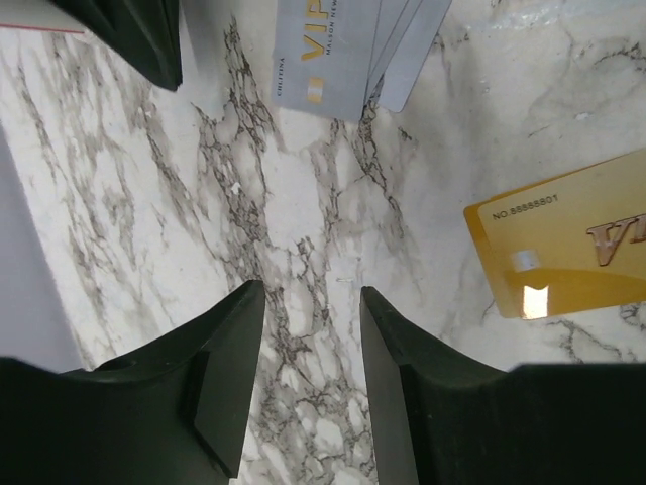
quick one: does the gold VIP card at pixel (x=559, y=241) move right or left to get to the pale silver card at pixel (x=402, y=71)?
left
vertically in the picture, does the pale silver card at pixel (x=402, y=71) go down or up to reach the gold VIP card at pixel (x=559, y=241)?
down
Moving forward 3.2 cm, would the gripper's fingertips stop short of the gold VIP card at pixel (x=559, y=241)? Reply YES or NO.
NO
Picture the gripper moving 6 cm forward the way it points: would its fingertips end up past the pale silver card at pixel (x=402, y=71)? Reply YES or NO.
NO
